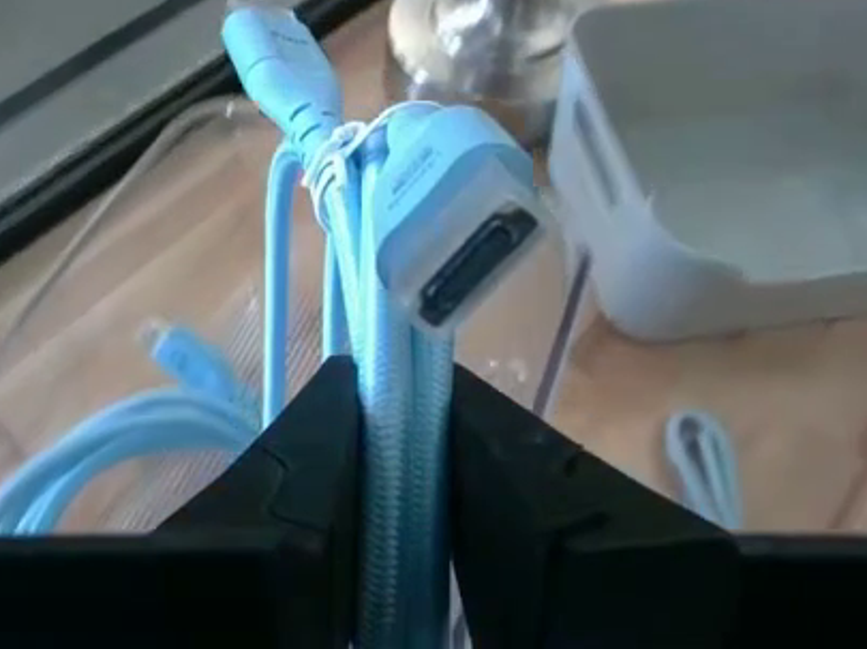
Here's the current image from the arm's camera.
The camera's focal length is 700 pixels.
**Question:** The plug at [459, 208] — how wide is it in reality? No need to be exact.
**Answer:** Maybe 2 cm.

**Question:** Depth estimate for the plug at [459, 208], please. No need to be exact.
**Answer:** That's 8 cm.

